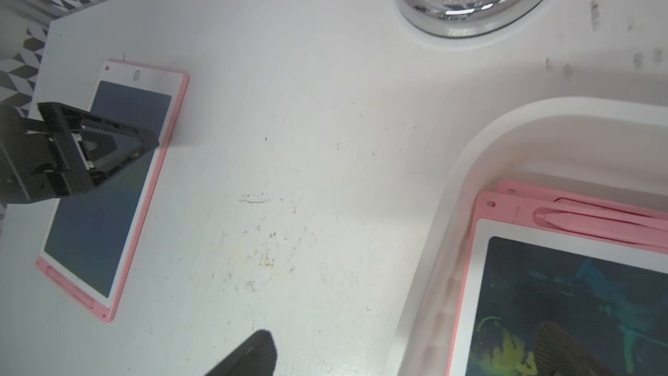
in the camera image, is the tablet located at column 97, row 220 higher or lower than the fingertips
higher
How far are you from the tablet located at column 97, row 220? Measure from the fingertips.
42.4 centimeters
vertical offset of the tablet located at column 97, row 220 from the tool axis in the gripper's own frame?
9.7 centimeters down
